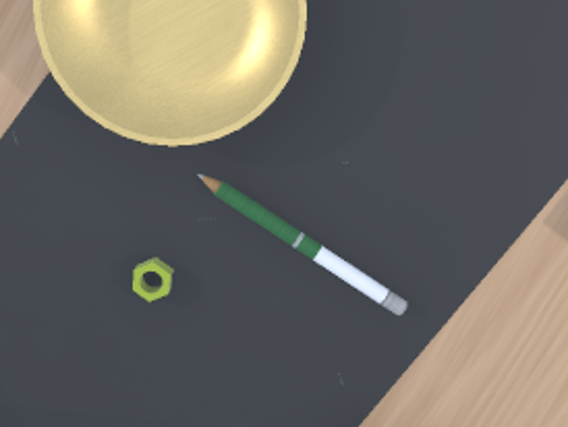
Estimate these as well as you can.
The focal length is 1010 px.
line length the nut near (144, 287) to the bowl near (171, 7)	12.5 centimeters
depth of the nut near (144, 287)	45.7 centimeters
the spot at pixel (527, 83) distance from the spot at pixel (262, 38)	11.7 centimeters
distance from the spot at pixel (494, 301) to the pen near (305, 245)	9.1 centimeters
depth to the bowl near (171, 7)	42.8 centimeters
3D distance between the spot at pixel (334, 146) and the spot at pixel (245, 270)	7.0 centimeters
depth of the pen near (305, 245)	44.7 centimeters
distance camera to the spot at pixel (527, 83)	43.3 centimeters
